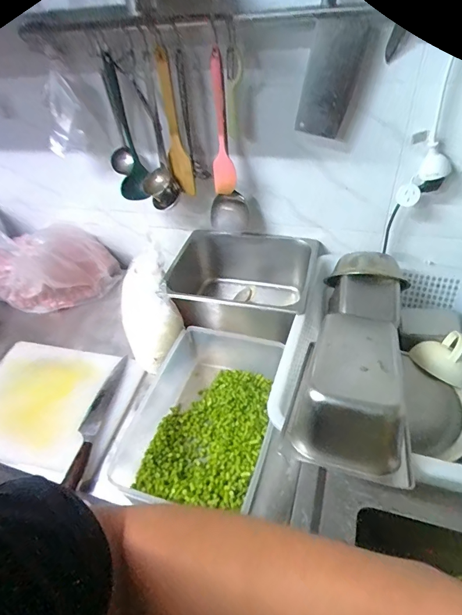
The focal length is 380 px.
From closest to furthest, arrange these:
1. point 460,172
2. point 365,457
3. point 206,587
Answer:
point 206,587
point 365,457
point 460,172

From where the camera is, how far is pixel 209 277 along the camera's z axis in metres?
1.086

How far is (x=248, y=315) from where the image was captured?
85.2cm

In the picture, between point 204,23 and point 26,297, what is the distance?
77.6 cm

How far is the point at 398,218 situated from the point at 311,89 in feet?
1.087

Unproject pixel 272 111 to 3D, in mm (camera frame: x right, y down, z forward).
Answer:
(83, -397, 770)

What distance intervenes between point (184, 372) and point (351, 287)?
0.417 meters

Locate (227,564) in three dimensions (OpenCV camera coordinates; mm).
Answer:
(-2, 160, 236)

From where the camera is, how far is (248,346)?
0.835m

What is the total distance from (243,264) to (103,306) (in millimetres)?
409

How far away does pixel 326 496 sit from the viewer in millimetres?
646

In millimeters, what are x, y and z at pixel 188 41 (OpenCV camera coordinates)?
(-78, -493, 706)

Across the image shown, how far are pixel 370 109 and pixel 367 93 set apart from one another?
0.030 metres

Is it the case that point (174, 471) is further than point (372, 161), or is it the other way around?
point (372, 161)

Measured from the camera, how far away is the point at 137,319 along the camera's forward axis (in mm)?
897

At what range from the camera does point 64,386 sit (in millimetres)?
848

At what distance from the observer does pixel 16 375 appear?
34.07 inches

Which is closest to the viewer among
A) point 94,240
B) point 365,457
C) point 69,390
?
point 365,457

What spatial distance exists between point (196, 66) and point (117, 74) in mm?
160

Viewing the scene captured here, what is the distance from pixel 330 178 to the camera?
0.847 metres

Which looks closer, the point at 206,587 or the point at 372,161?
the point at 206,587

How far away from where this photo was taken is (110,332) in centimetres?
106.9

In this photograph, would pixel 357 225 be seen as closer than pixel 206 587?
No
